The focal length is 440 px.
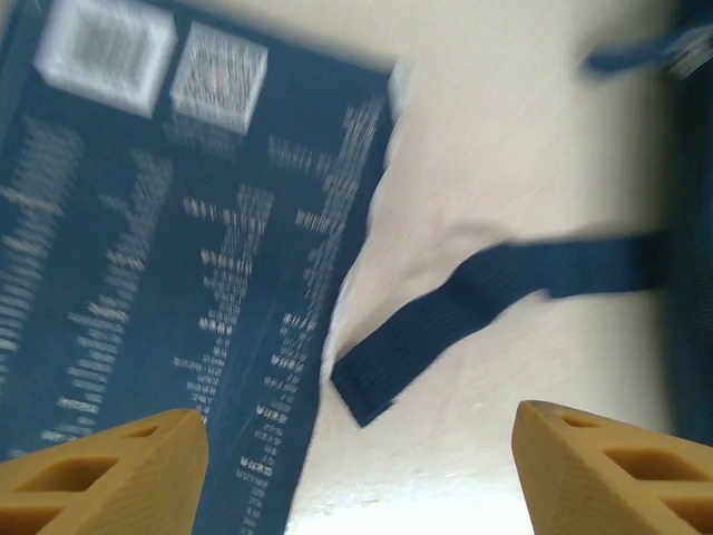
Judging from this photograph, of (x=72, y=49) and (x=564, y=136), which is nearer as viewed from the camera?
(x=72, y=49)

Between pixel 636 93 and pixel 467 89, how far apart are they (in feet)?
0.253

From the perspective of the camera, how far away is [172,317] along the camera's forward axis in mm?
145

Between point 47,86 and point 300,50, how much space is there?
0.273 feet

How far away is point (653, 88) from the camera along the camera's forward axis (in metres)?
0.183

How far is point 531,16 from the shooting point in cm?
17.4

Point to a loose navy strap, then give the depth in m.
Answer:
(479,301), 0.163 m

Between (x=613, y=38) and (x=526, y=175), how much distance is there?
2.83 inches

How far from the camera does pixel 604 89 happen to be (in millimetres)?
180

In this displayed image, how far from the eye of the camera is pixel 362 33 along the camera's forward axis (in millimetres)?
161

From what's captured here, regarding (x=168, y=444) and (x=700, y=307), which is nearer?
(x=168, y=444)

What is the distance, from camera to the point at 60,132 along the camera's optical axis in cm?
13.8

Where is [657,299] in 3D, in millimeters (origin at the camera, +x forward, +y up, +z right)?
(184, -15, 131)

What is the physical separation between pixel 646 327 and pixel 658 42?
0.114m

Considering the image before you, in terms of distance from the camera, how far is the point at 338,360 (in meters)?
0.159

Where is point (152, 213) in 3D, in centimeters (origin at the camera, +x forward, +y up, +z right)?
(14.5, 1.7, -6.7)

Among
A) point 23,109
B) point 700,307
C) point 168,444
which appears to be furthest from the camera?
point 700,307

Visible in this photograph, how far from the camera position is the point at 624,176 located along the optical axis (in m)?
0.181
